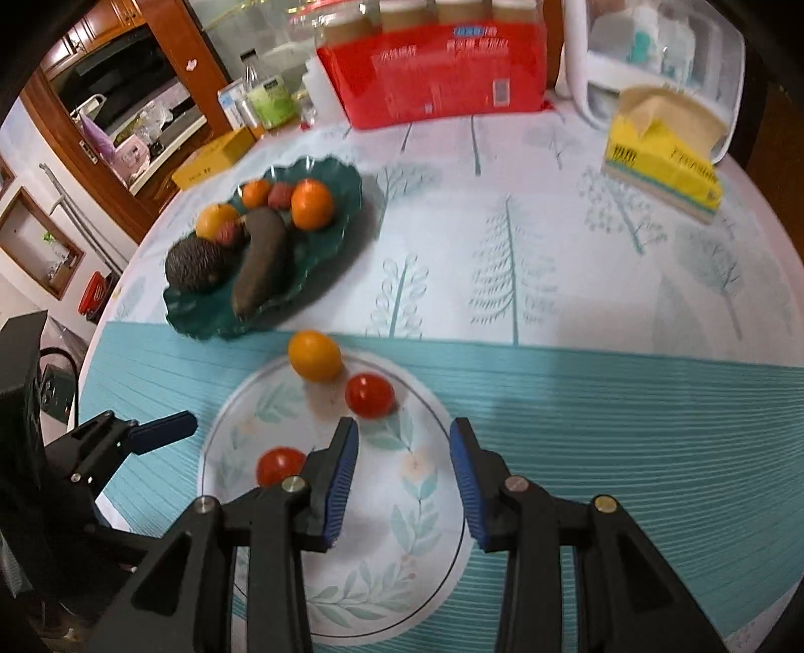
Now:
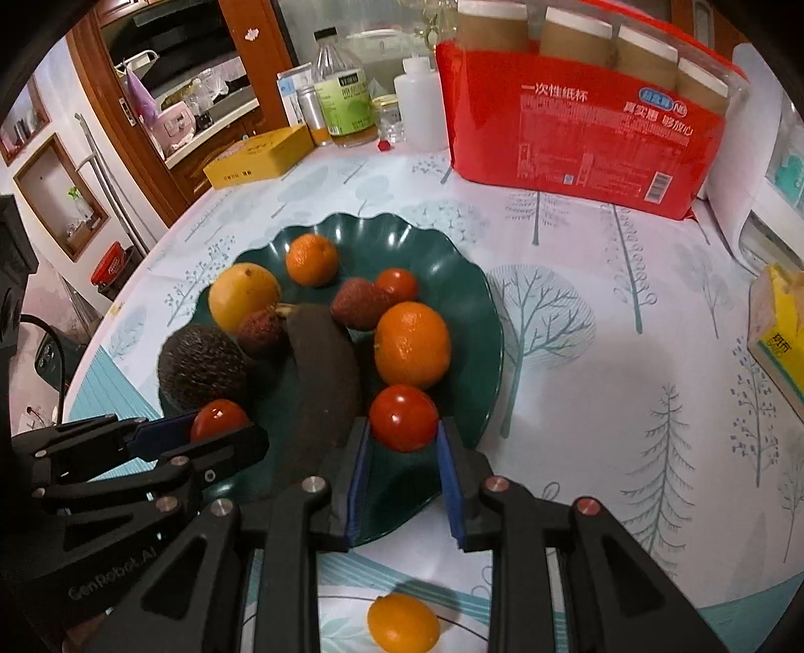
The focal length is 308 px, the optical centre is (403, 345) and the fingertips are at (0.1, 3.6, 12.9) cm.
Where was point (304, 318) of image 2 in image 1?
[254, 214]
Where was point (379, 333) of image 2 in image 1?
[292, 205]
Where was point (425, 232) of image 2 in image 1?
[325, 160]
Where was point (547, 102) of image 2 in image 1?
[391, 63]
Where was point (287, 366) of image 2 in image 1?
[247, 252]
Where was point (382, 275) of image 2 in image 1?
[298, 182]
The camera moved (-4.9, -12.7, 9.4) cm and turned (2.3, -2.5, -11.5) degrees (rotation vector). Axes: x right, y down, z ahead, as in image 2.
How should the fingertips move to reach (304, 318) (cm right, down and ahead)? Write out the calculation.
In image 1: (254, 214)
Lens distortion: too large to triangulate
Estimated depth ≈ 17.1 cm
Right of the camera ≈ -5.7 cm
Down from the camera ≈ -1.6 cm
From the fingertips = (right, down, depth) - fingertips = (-5.7, -1.6, 17.1) - (0.1, 3.6, 12.9) = (-5.8, -5.2, 4.2) cm
Is that point where the fingertips would close? no
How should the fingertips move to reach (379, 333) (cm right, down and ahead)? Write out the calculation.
In image 1: (292, 205)
Lens distortion: too large to triangulate
Estimated depth ≈ 15.4 cm
Right of the camera = (x - centre x) × depth / focal length = (379 - 403) × 15.4 / 308 = -1.2 cm
Down from the camera = (y - centre y) × depth / focal length = (333 - 345) × 15.4 / 308 = -0.6 cm
From the fingertips = (right, down, depth) - fingertips = (-1.2, -0.6, 15.4) - (0.1, 3.6, 12.9) = (-1.3, -4.2, 2.5) cm
Is that point where the fingertips would close? no
